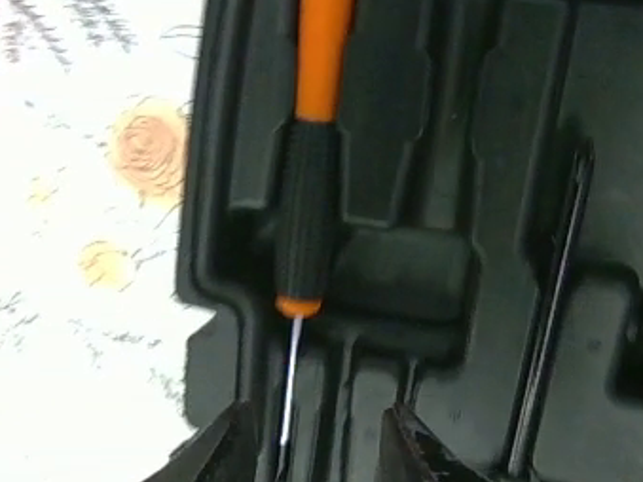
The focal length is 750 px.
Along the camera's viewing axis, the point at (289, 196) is 173 mm out.
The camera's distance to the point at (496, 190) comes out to 163 mm.
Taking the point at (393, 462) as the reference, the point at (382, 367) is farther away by 61 mm.
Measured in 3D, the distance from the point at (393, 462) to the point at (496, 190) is 70 mm.
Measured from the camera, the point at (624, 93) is 159 mm away.
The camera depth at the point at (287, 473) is 191 mm.
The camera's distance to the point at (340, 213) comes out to 173 mm.
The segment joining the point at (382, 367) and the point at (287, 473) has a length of 41 mm.
